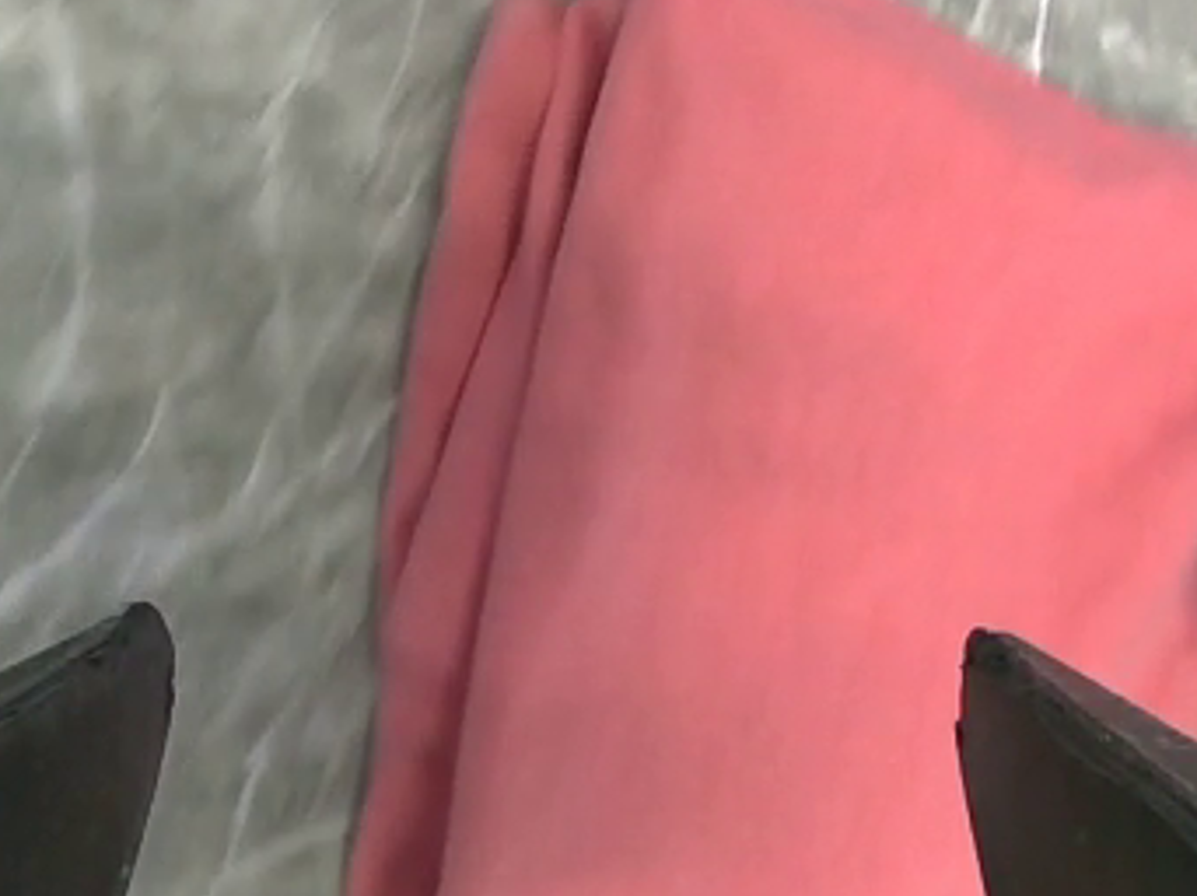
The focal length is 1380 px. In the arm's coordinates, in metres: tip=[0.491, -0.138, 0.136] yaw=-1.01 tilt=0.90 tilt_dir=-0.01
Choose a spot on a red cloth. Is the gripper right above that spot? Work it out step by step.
Red cloth: at (834, 351)
Going straight down, the gripper lands at: (221, 498)
Offset right in the image: about 0.110 m
Offset up in the image: about 0.027 m
Image right, in the arm's axes = (cos(yaw), sin(yaw)) = (cos(-1.01), sin(-1.01)) = (0.532, -0.847)
Image up, in the arm's axes = (-sin(yaw), cos(yaw)) = (0.847, 0.532)
Move = offset right * image right + offset up * image up = 0.110 * (0.532, -0.847) + 0.027 * (0.847, 0.532) = (0.081, -0.079) m
Target = tip + move = (0.491, -0.138) + (0.081, -0.079) = (0.572, -0.217) m
Length of the move = sqrt(0.081^2 + (-0.079)^2) = 0.113 m
Lined up (within 0.02 m)? 0.113 >= 0.02, so no
